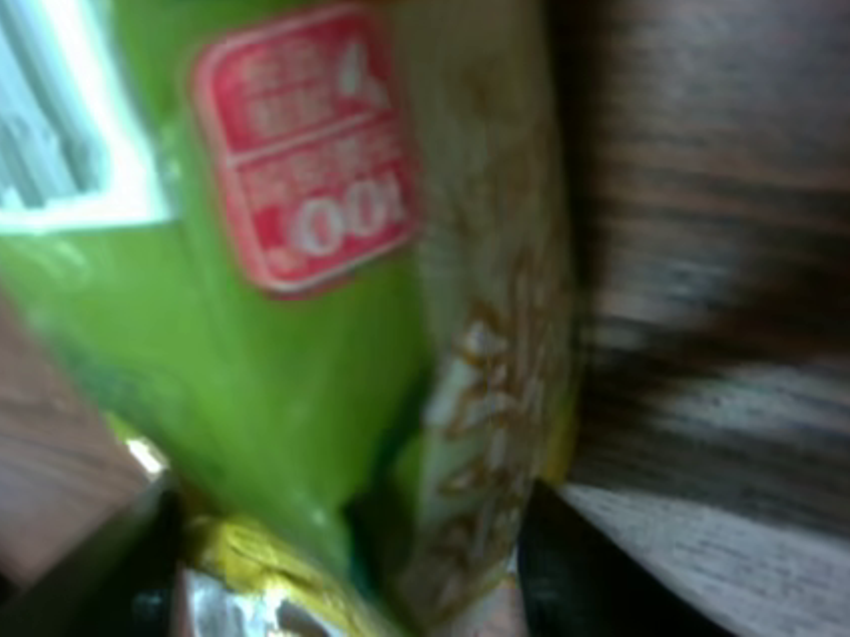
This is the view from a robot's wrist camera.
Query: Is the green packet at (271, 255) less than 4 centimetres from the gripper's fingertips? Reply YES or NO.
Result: NO
